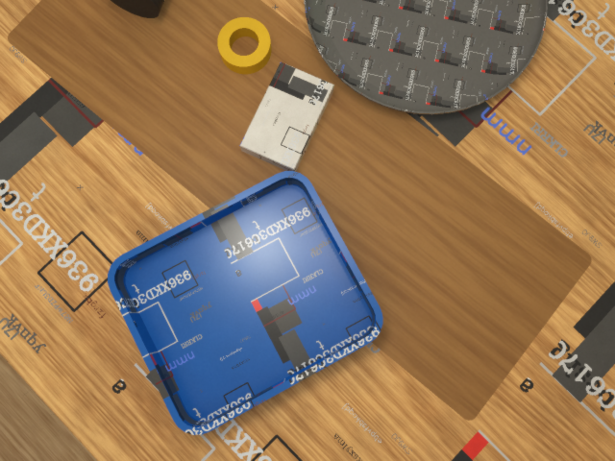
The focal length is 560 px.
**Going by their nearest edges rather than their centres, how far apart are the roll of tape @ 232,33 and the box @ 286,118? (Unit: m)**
around 0.017 m

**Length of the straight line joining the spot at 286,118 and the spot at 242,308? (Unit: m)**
around 0.203 m

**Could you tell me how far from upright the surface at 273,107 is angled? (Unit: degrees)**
around 90 deg

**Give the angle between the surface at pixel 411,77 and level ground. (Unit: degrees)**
around 0 deg

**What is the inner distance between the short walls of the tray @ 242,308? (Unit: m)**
around 0.209 m

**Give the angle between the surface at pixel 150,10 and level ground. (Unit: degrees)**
around 90 deg

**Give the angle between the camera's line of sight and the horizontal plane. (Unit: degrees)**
around 82 deg

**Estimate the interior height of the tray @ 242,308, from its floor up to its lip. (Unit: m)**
around 0.033 m

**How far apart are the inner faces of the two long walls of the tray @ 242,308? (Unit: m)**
around 0.175 m

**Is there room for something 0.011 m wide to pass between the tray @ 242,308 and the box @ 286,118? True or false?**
false

